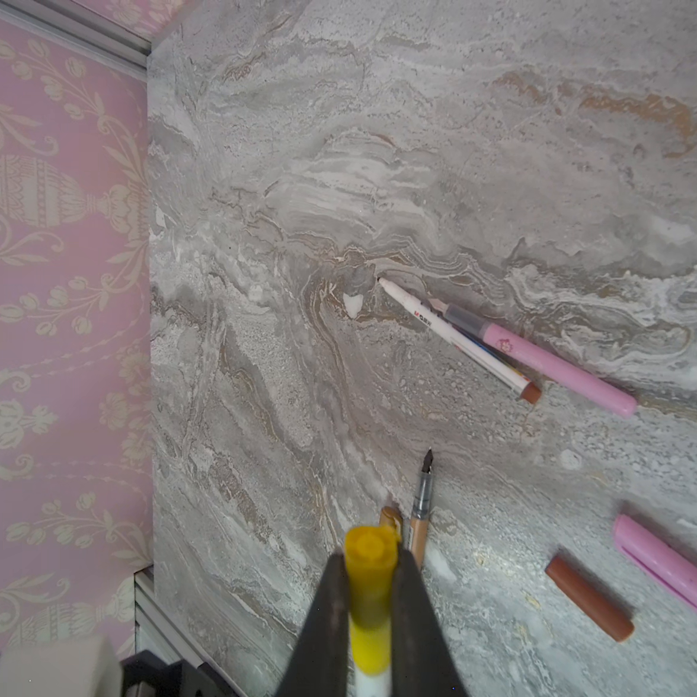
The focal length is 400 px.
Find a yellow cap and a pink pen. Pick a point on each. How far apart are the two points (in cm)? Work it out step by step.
Yellow cap: pixel (369, 544), depth: about 8.6 cm
Pink pen: pixel (495, 336), depth: about 22.8 cm
Gap in the image plane: about 8.6 cm
Depth gap = 22.8 - 8.6 = 14.2 cm
Distance = sqrt(gap in the image plane^2 + depth gap^2) = sqrt(8.6^2 + 14.2^2) = 16.6 cm
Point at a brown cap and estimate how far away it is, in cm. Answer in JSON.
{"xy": [574, 586], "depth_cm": 20.7}
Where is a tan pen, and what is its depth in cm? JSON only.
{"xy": [420, 512], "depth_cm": 26.6}
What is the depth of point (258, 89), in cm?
38.0
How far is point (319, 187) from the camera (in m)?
0.331
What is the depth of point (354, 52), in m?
0.303
